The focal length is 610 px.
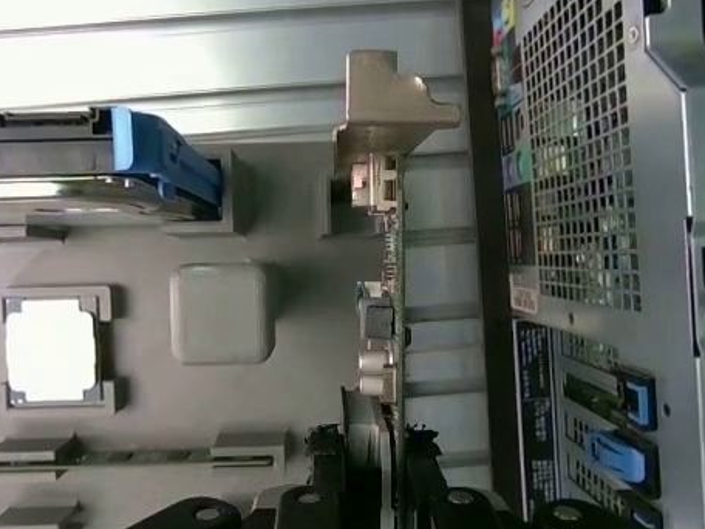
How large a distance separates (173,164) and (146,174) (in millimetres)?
25

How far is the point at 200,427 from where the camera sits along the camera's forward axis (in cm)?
31.1

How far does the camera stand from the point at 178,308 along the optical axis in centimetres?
17.3

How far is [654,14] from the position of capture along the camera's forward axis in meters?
0.17

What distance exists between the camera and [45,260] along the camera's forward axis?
307mm

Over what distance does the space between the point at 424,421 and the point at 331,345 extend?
0.212 ft

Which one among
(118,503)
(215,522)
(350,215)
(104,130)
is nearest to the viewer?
(215,522)

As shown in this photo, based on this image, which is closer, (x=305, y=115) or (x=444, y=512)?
(x=444, y=512)

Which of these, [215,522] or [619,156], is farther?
[619,156]

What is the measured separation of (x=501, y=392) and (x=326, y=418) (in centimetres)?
9.0

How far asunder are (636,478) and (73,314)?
0.25 metres

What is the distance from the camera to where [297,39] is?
317 millimetres

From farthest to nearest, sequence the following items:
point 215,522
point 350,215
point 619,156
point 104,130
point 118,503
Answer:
point 118,503 → point 350,215 → point 619,156 → point 104,130 → point 215,522

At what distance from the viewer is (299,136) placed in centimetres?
31.8

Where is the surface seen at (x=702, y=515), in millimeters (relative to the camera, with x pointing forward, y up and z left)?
(157, -65, -91)

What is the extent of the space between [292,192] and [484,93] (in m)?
0.11

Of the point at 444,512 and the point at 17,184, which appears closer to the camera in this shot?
the point at 444,512

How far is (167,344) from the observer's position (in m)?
0.31

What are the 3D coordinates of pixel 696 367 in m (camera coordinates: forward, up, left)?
(0.156, -0.026, -0.088)

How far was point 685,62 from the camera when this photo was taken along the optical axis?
6.35 inches

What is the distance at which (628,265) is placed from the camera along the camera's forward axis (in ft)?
0.61

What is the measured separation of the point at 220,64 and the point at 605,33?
0.646 ft

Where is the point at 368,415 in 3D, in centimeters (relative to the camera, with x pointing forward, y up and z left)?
(14.9, -3.7, -0.4)
